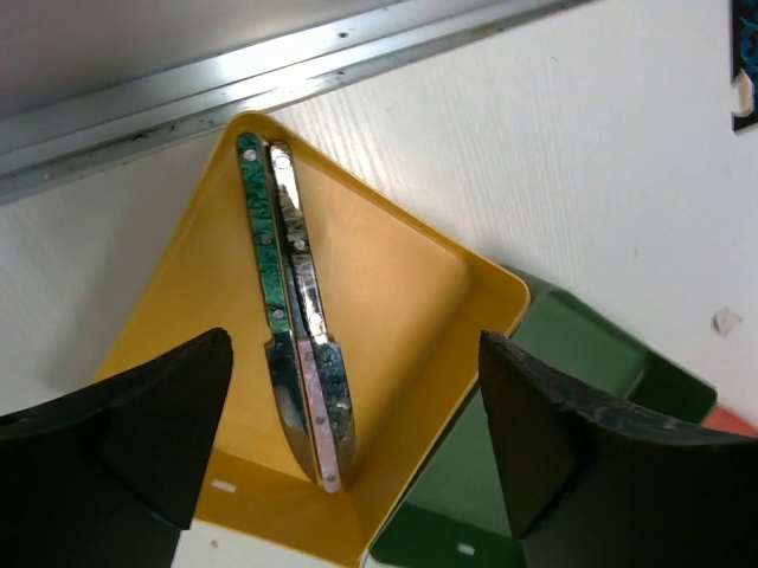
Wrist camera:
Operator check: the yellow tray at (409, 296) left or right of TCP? To grasp the yellow tray at (409, 296), the jaws have to slide right.
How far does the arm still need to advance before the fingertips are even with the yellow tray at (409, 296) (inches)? In the pointing direction, the distance still to close between the jaws and the yellow tray at (409, 296) is 4.2 inches.
